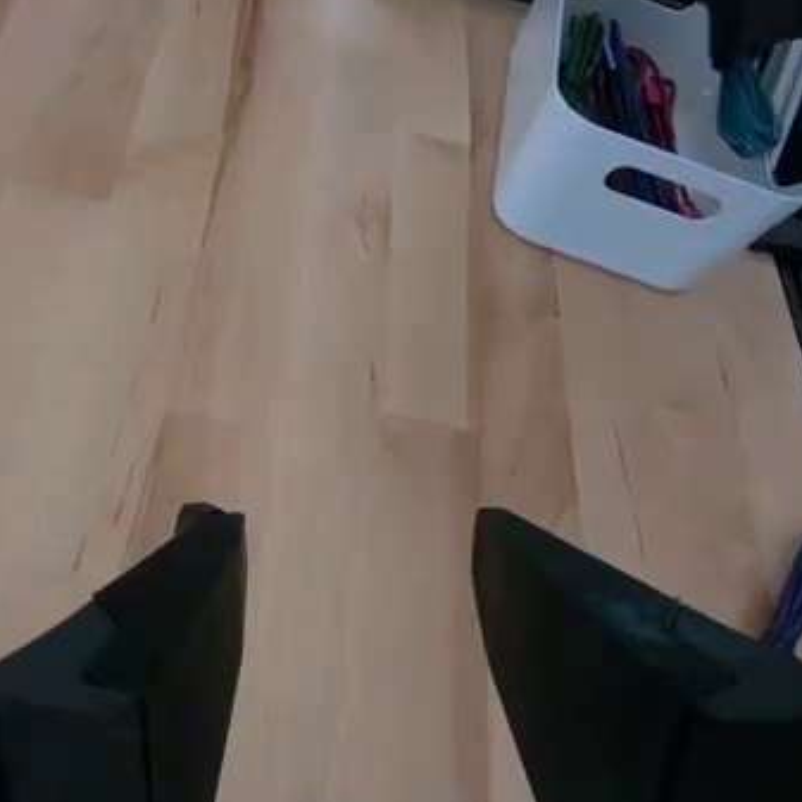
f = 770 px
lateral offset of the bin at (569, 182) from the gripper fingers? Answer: Right by 4.9 inches.
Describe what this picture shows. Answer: Two dark gripper fingers reach over a light wooden surface, with a white container holding bundles of coloured cords or similar items at the upper right.
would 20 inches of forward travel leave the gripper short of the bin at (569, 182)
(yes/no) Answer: No.
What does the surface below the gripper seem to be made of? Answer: It seems to be made of light-coloured wood.
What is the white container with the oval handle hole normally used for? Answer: Storing and carrying small items
